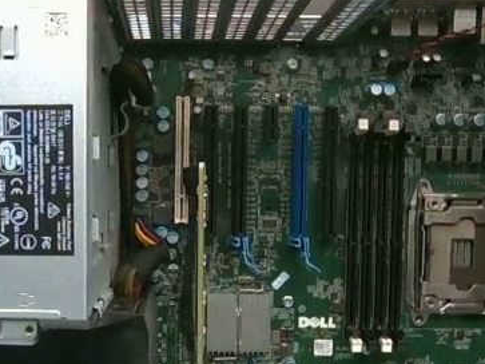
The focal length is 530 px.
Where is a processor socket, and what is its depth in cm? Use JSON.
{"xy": [462, 240], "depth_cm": 36.5}
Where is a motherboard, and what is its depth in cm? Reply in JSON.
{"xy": [397, 240], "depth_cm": 36.4}
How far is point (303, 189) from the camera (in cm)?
35.8
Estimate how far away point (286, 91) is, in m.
0.365
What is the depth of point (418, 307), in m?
0.365
